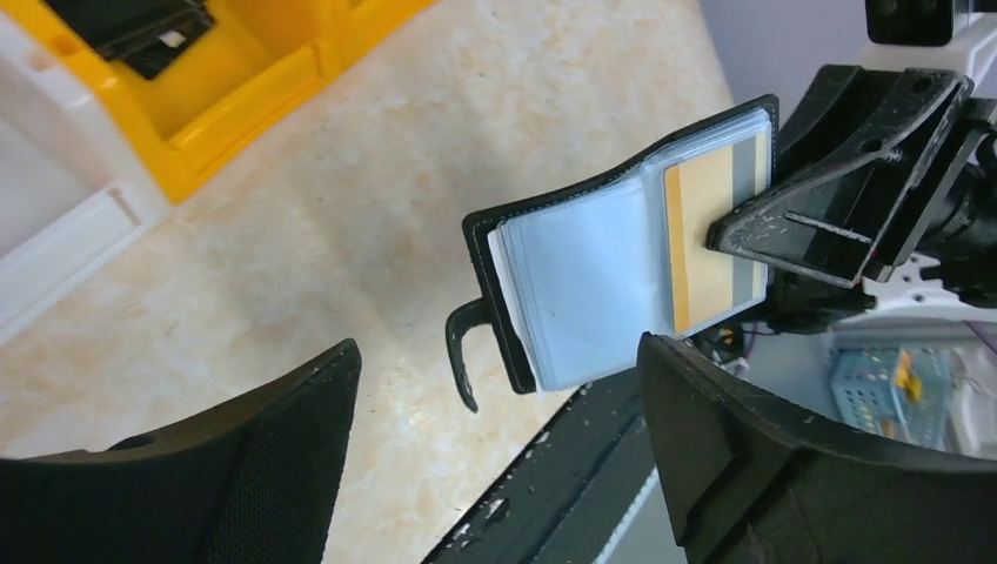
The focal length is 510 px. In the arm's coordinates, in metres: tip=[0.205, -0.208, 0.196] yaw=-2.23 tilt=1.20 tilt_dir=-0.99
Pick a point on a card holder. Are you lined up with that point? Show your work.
Card holder: pixel (482, 311)
Going straight down, the gripper lands at: (303, 367)
Gap right in the picture ≈ 0.036 m
Gap up in the picture ≈ 0.022 m
Picture right, in the arm's axes = (cos(yaw), sin(yaw)) = (cos(-2.23), sin(-2.23)) = (-0.612, -0.790)
Picture up, in the arm's axes = (-sin(yaw), cos(yaw)) = (0.790, -0.612)
Move = gap right * picture right + gap up * picture up = 0.036 * (-0.612, -0.790) + 0.022 * (0.790, -0.612) = (-0.005, -0.042) m
Target = tip + move = (0.205, -0.208) + (-0.005, -0.042) = (0.200, -0.250) m
Length of the move = sqrt((-0.005)^2 + (-0.042)^2) = 0.042 m
Lined up (within 0.02 m)? 0.042 >= 0.02, so no
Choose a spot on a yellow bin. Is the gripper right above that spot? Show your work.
Yellow bin: pixel (279, 47)
Going straight down, the gripper lands at: (303, 367)
Gap right in the picture ≈ -0.036 m
Gap up in the picture ≈ 0.175 m
Picture right, in the arm's axes = (cos(yaw), sin(yaw)) = (cos(-2.23), sin(-2.23)) = (-0.612, -0.790)
Picture up, in the arm's axes = (-sin(yaw), cos(yaw)) = (0.790, -0.612)
Move = gap right * picture right + gap up * picture up = -0.036 * (-0.612, -0.790) + 0.175 * (0.790, -0.612) = (0.160, -0.079) m
Target = tip + move = (0.205, -0.208) + (0.160, -0.079) = (0.365, -0.287) m
Length of the move = sqrt(0.160^2 + (-0.079)^2) = 0.178 m
Lined up (within 0.02 m)? 0.178 >= 0.02, so no
